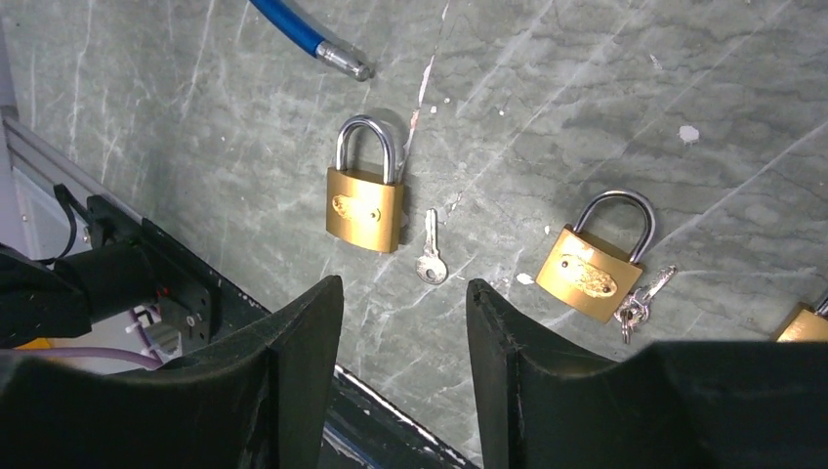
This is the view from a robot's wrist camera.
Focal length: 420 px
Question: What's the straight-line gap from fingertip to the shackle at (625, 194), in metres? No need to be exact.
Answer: 0.10

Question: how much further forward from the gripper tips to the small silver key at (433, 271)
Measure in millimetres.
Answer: 57

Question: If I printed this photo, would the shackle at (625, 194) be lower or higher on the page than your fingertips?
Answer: Higher.

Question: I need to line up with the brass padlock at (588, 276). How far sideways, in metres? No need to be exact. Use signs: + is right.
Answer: +0.08

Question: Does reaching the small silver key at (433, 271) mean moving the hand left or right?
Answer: right

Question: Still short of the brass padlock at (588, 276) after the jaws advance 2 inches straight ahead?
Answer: Nope.

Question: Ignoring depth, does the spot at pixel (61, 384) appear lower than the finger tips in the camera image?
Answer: Yep.

